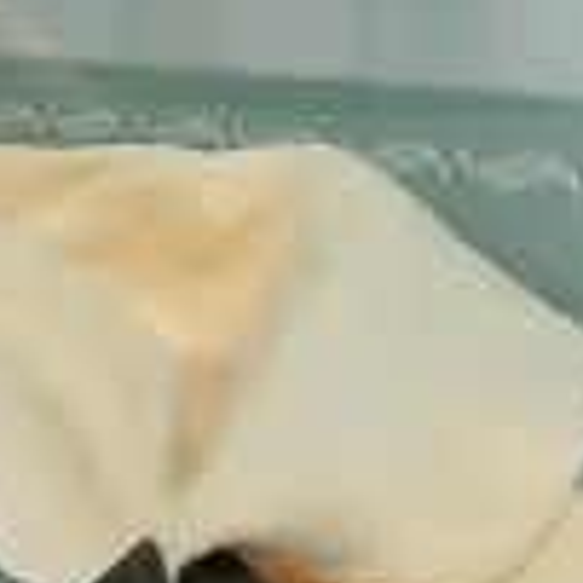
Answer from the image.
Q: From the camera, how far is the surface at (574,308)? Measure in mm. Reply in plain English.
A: Looking through the camera, the surface at (574,308) is about 354mm away.
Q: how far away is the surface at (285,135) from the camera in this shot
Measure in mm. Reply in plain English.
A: Along the camera's viewing axis, the surface at (285,135) is 385mm out.
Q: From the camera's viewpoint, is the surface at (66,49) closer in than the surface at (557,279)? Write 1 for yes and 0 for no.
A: 0
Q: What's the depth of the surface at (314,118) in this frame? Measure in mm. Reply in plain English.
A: The distance from the camera to the surface at (314,118) is 379mm.
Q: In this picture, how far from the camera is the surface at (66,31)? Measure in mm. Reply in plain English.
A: Measured from the camera, the surface at (66,31) is 413mm away.
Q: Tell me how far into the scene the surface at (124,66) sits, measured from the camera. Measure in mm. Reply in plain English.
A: From the viewpoint of this photo, the surface at (124,66) is 405mm away.
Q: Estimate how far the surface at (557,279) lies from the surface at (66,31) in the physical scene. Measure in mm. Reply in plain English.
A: A string stretched from the surface at (66,31) to the surface at (557,279) would measure 171mm.
